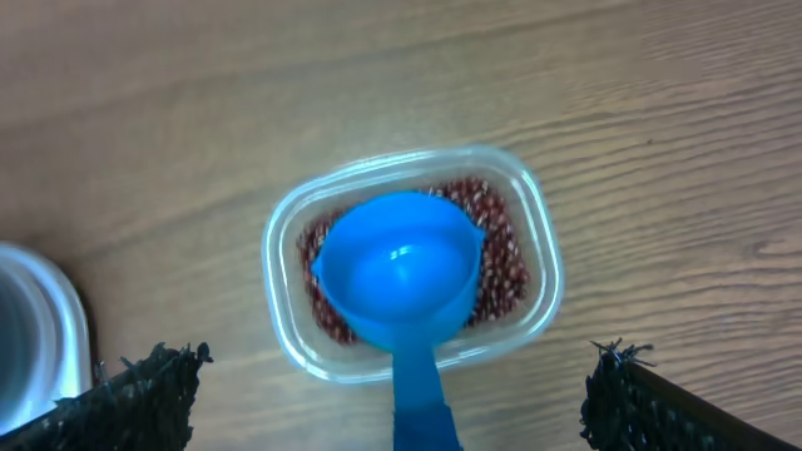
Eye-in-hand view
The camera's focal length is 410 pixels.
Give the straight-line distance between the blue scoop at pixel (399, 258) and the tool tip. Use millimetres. about 156 millimetres
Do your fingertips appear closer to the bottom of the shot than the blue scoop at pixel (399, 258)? yes
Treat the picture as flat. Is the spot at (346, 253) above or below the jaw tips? above
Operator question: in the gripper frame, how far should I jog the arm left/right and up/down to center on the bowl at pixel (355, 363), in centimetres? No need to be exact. left by 2 centimetres, down by 9 centimetres
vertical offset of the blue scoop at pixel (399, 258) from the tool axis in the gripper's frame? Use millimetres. down by 52 millimetres
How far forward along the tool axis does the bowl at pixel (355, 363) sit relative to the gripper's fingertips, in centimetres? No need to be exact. about 10 centimetres
